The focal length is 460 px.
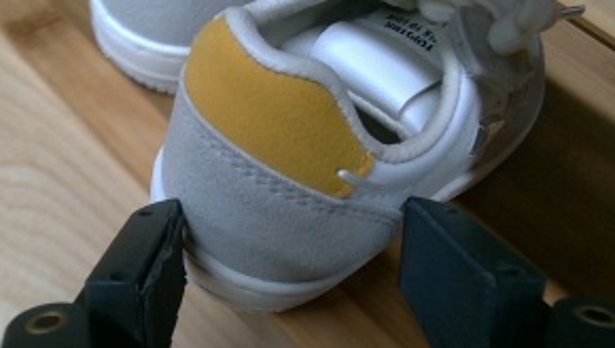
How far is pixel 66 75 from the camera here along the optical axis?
0.158 m

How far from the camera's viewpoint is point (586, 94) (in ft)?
0.720

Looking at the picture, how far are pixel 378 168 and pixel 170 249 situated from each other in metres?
0.041

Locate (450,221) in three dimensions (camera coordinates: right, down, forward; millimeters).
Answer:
(26, 9, 88)

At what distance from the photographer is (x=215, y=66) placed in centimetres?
8.4

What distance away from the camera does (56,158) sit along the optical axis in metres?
0.146

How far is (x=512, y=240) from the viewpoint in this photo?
0.555ft

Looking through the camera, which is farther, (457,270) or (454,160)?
(454,160)

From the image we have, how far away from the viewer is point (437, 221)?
0.287 ft

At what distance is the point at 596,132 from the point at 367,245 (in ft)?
0.516

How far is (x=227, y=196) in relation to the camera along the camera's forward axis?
0.288 ft

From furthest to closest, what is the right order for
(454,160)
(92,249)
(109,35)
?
(109,35), (92,249), (454,160)

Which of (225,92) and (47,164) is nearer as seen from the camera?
(225,92)

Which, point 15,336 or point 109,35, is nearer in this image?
point 15,336

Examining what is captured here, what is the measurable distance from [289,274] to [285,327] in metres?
0.045

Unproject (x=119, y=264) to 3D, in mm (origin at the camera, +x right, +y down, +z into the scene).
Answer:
(-30, 15, 71)

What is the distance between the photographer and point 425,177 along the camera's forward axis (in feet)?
0.319

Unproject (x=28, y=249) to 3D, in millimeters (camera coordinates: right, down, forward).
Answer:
(-84, 23, 129)

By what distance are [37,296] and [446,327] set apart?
0.360ft

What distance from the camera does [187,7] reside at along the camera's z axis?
0.458ft

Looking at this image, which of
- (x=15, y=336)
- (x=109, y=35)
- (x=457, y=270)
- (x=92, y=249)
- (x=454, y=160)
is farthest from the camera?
(x=109, y=35)

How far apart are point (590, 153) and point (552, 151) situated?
0.017 meters

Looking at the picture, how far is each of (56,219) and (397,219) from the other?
4.09 inches
